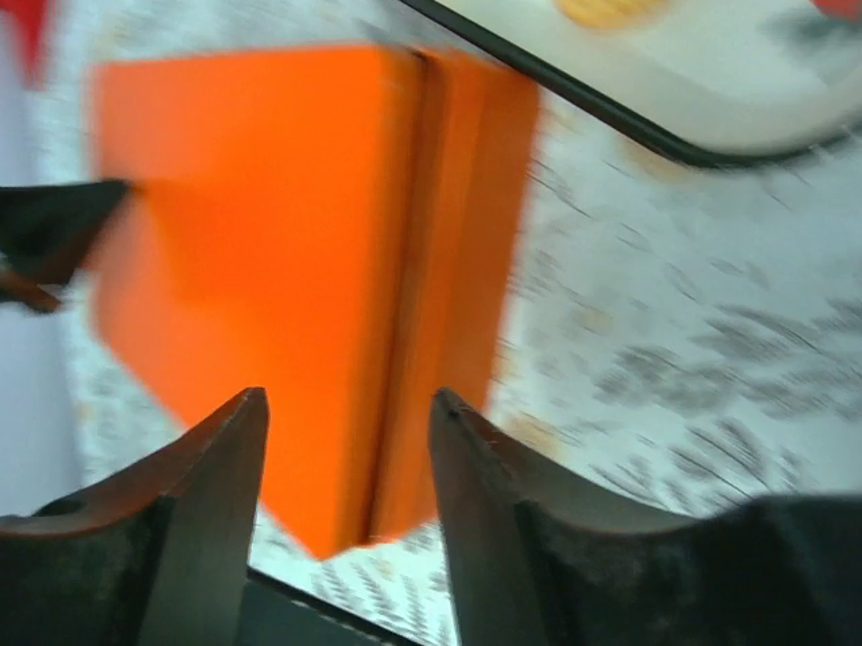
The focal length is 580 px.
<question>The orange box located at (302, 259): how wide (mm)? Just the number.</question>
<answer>193</answer>
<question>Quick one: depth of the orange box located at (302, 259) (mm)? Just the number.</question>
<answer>226</answer>
